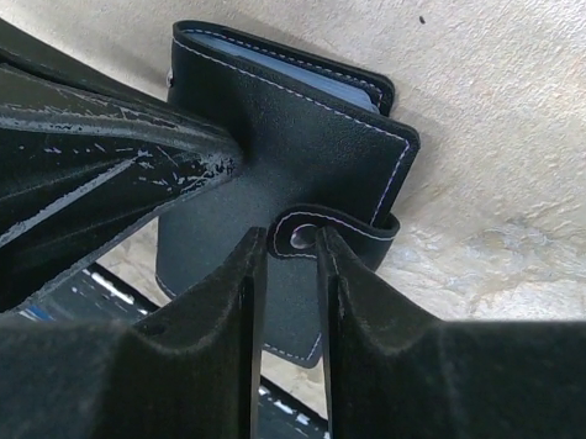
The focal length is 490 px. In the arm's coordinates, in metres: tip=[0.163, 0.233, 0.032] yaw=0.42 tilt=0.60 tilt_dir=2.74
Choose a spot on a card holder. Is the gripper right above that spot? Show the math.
Card holder: at (327, 155)
Going straight down, the gripper lands at: (295, 231)
Offset right in the image ≈ 0.008 m
Offset up in the image ≈ 0.026 m
Image right, in the arm's axes = (cos(yaw), sin(yaw)) = (cos(0.42), sin(0.42)) = (0.913, 0.408)
Image up, in the arm's axes = (-sin(yaw), cos(yaw)) = (-0.408, 0.913)
Move = offset right * image right + offset up * image up = 0.008 * (0.913, 0.408) + 0.026 * (-0.408, 0.913) = (-0.003, 0.027) m
New position = tip + move = (0.163, 0.233) + (-0.003, 0.027) = (0.160, 0.260) m
Distance to move = sqrt((-0.003)^2 + 0.027^2) = 0.027 m
Lined up (within 0.02 m)? 0.027 >= 0.02, so no
